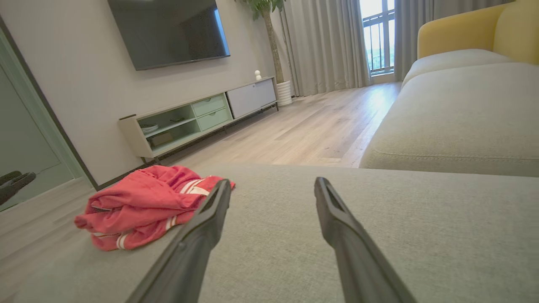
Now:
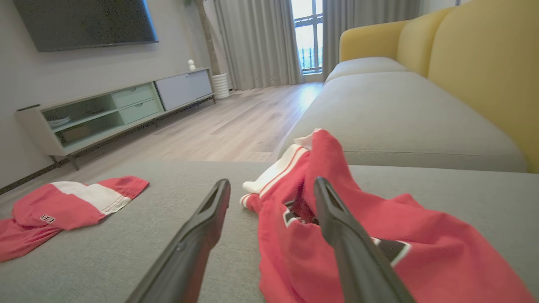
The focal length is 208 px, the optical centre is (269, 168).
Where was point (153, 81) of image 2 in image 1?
[225, 92]
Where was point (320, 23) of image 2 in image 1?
[392, 20]
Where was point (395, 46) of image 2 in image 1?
[491, 35]
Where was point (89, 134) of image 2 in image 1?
[171, 139]
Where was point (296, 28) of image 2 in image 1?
[364, 29]
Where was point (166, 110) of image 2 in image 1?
[234, 118]
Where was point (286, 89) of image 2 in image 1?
[352, 92]
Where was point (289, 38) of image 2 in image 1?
[357, 40]
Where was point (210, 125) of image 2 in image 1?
[274, 131]
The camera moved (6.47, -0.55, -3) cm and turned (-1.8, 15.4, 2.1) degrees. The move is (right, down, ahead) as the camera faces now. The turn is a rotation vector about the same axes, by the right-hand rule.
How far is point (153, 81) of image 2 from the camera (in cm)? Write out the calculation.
Match in image 1: (225, 92)
Lens distortion: small
Without the rotation = (225, 92) rotated by (1.8, -15.4, -2.1) degrees = (157, 79)
Parallax in x = 157 - 153 = 4 px, too small to triangulate
Depth by eye: about 210.5 cm
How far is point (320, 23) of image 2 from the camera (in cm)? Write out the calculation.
Match in image 1: (392, 20)
Lens distortion: too large to triangulate
Depth by eye: about 311.4 cm
